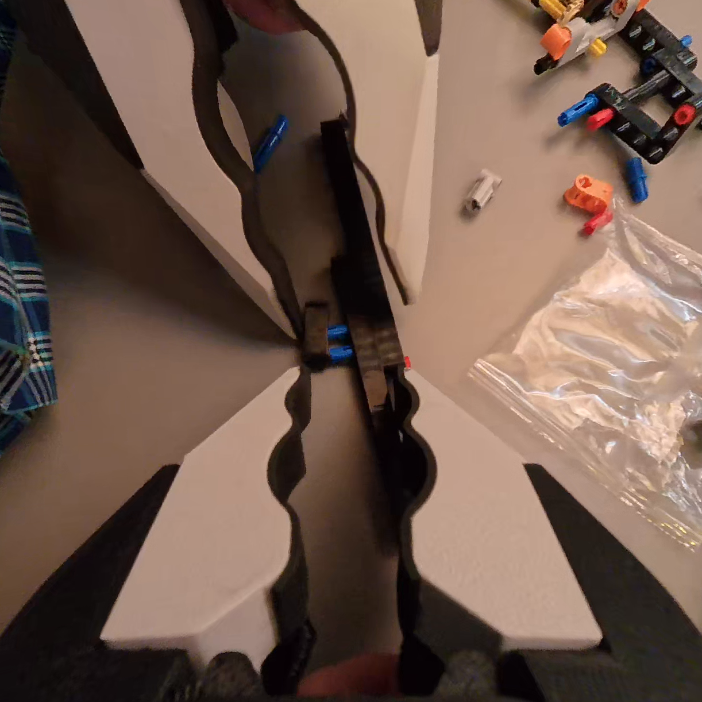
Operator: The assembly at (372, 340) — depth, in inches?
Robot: 6.2 inches
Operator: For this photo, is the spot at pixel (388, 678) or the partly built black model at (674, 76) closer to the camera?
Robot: the spot at pixel (388, 678)
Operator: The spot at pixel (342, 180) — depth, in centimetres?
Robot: 18.2 centimetres
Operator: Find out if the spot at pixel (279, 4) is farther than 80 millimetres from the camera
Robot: yes
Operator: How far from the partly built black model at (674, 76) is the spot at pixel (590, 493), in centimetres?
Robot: 16.7 centimetres
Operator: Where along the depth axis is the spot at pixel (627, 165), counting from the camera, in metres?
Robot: 0.189 metres
